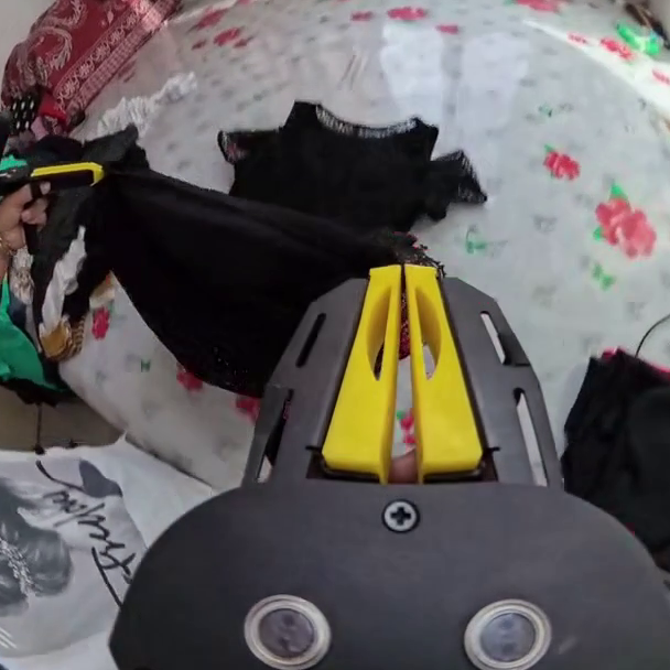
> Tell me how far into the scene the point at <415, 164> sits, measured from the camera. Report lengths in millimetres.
569 millimetres.
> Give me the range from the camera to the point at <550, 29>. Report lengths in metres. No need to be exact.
0.55 metres.
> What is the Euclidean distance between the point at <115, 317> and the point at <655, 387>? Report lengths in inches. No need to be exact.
46 inches.
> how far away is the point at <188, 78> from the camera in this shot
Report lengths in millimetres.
869 millimetres.
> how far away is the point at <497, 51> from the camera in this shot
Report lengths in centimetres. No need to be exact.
58 centimetres.
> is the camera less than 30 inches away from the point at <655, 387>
Yep.
